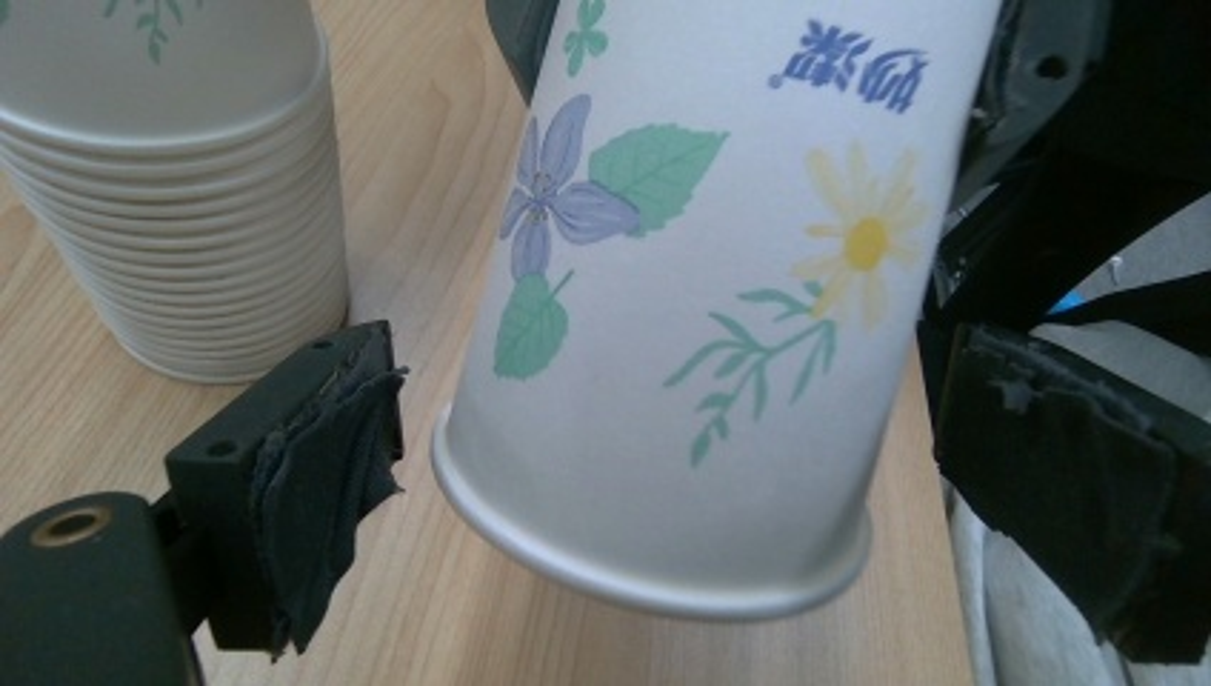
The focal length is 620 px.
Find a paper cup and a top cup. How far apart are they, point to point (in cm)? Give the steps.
Paper cup: pixel (658, 435), depth: about 7.2 cm
Top cup: pixel (127, 72), depth: about 11.0 cm
Offset in the image plane: about 10.9 cm
Depth offset = 11.0 - 7.2 = 3.8 cm
Distance = sqrt(offset in the image plane^2 + depth offset^2) = sqrt(10.9^2 + 3.8^2) = 11.5 cm
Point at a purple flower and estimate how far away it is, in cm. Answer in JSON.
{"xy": [589, 212], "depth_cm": 7.2}
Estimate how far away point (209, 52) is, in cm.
11.6
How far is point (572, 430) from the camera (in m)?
0.074
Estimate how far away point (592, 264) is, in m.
0.072
